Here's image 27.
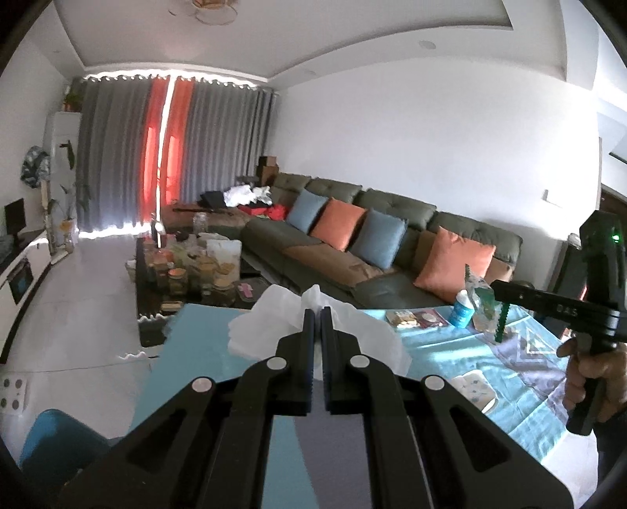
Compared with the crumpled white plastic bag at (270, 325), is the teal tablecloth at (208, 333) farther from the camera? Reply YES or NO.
YES

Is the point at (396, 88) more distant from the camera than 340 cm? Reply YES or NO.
NO

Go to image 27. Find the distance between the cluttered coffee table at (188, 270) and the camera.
about 101.1 cm

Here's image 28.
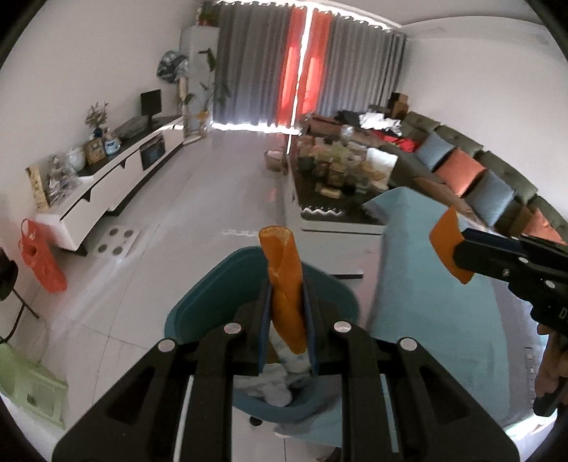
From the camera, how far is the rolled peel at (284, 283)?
about 11.4 cm

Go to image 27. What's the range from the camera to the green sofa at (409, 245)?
about 167.6 cm

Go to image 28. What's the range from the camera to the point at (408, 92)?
about 277.7 cm

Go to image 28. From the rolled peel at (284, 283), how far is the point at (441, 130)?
about 293.4 cm

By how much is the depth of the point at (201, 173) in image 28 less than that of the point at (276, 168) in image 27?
159.4 cm

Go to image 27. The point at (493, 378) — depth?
about 30.3 cm

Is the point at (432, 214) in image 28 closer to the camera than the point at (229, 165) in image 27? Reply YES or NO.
YES

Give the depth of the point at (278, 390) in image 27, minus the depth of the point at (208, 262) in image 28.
-111.8 cm

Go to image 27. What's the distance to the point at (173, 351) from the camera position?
about 29.4 cm

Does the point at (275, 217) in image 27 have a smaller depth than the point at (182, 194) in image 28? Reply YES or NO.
NO

